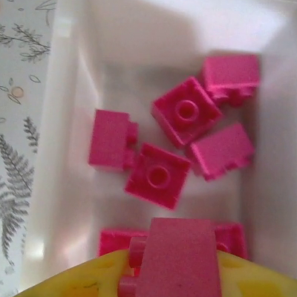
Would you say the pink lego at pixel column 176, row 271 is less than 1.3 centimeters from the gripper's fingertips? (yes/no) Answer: no
